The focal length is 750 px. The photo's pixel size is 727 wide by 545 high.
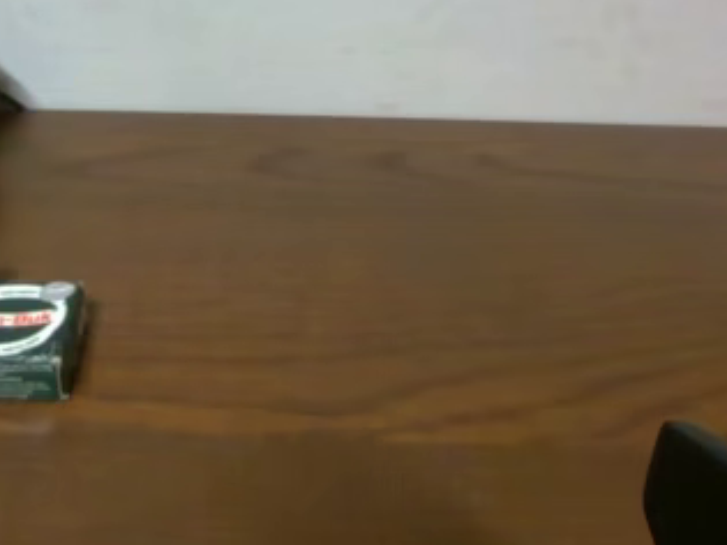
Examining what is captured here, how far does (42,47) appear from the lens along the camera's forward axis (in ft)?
1.803

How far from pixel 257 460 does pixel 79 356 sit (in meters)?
0.105

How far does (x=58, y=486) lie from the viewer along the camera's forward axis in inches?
11.15

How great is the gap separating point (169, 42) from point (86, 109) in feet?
0.300

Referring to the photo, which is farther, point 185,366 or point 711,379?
point 711,379

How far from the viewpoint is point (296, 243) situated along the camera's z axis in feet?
1.460

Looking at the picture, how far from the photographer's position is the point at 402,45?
585mm

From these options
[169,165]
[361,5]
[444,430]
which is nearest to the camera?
[444,430]

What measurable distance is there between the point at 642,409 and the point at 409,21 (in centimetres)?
34.5

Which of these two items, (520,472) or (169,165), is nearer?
(520,472)

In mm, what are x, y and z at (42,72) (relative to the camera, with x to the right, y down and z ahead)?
(-256, -160, 561)

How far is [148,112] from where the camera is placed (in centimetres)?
59.1

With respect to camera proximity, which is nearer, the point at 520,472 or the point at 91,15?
the point at 520,472

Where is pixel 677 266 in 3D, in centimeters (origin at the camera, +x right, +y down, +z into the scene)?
(18.0, -0.4, 46.6)

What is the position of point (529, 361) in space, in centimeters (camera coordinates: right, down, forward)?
(7.8, 4.2, 37.8)

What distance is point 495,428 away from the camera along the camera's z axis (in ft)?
1.109

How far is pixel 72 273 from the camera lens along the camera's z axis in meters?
0.398

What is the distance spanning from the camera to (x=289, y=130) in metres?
0.583

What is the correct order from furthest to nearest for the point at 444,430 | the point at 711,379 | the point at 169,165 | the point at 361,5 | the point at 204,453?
the point at 361,5
the point at 169,165
the point at 711,379
the point at 444,430
the point at 204,453

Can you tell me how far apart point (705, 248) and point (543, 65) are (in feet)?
0.662

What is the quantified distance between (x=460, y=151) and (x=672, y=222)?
0.152 m

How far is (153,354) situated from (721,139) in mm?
493

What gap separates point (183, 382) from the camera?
339 mm
